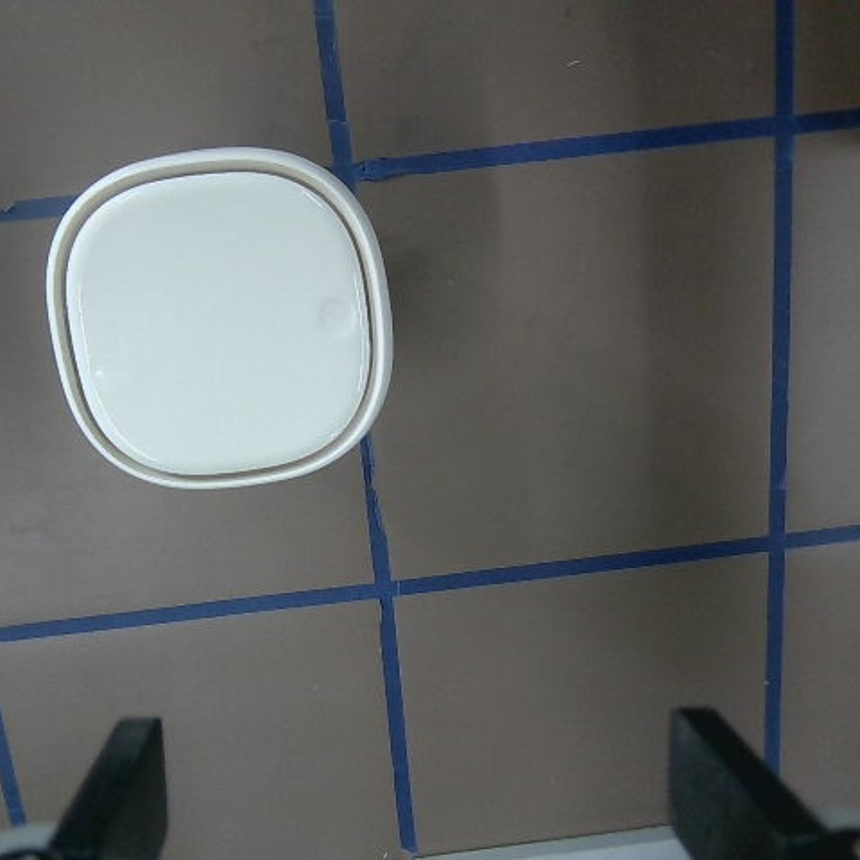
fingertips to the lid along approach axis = 7 inches
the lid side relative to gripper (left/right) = left
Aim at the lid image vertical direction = up
